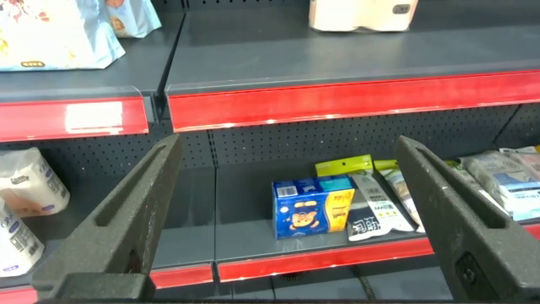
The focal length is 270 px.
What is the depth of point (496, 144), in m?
0.889
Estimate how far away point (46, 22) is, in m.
0.289
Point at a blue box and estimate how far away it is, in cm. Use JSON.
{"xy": [312, 199], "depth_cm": 54.7}
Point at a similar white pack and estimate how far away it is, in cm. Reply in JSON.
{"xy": [21, 246], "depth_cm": 54.0}
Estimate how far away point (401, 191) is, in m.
0.698
